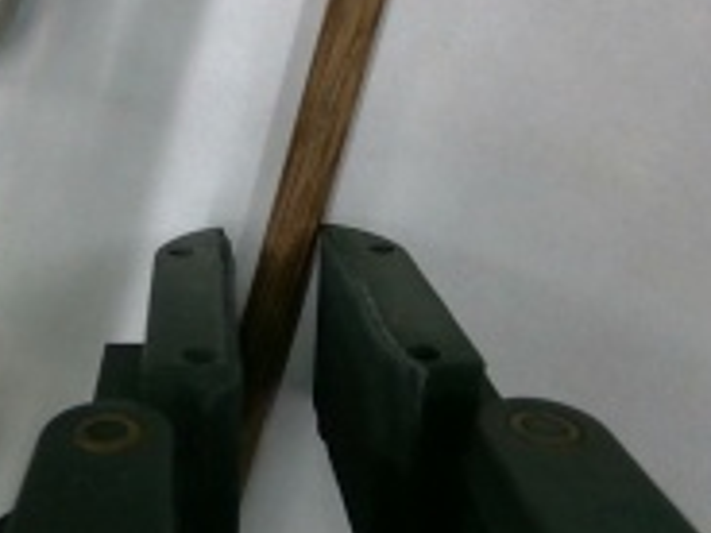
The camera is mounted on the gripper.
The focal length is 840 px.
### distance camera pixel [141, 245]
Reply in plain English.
In this image, the depth of pixel [141, 245] is roughly 10.8 cm.

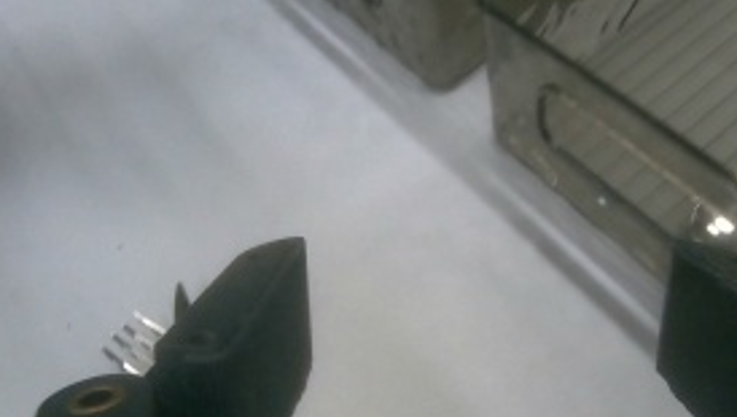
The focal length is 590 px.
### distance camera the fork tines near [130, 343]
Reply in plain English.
In this image, the depth of the fork tines near [130, 343] is roughly 24.5 cm.

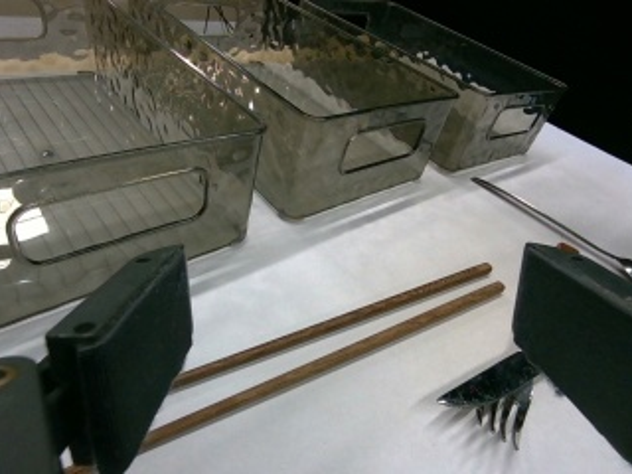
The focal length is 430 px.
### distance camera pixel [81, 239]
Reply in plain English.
In this image, the depth of pixel [81, 239] is roughly 22.0 cm.

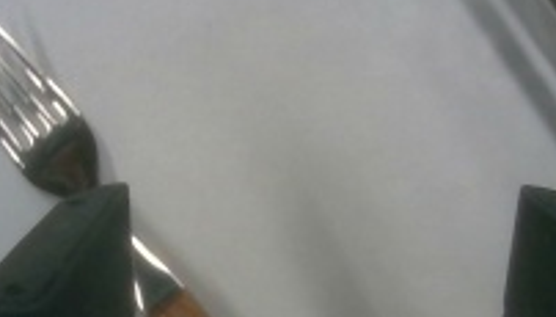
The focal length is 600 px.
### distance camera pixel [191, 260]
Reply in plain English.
In this image, the depth of pixel [191, 260] is roughly 17.0 cm.

